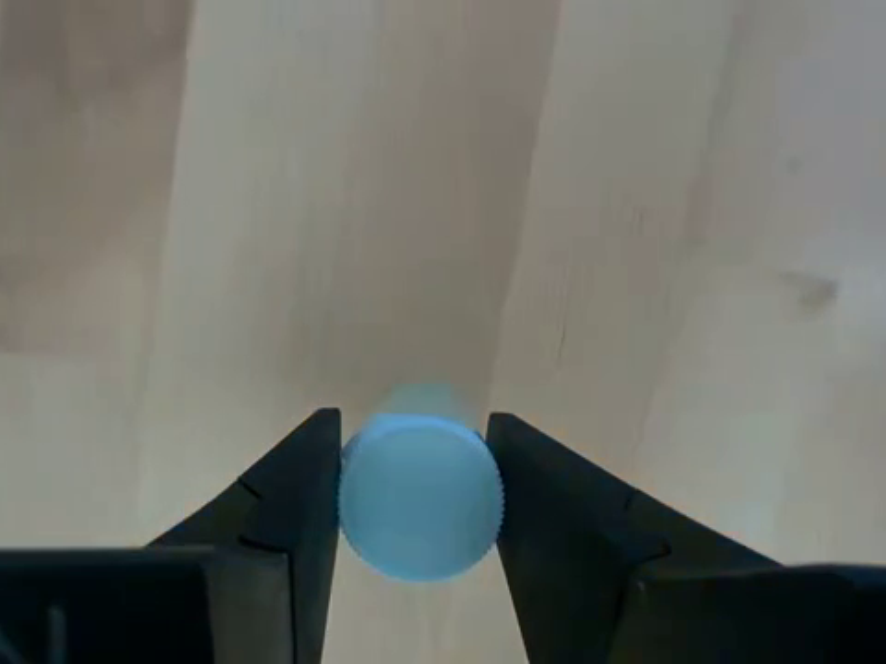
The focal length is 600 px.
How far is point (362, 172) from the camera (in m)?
0.158
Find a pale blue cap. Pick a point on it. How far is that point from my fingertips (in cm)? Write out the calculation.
Where the fingertips would meet: pixel (422, 441), depth ≈ 11.0 cm
Pale blue cap: pixel (421, 498), depth ≈ 9.7 cm
Ahead = object depth − fingertip depth = 9.7 − 11.0 = -1.3 cm
Right of the fingertips ≈ -0.1 cm
Down from the fingertips ≈ 0.7 cm
Total distance = √(ahead² + right² + down²) = √((-1.3)² + (-0.1)² + 0.7²) = 1.5 cm
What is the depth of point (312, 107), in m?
0.155
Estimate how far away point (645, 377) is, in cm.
16.9
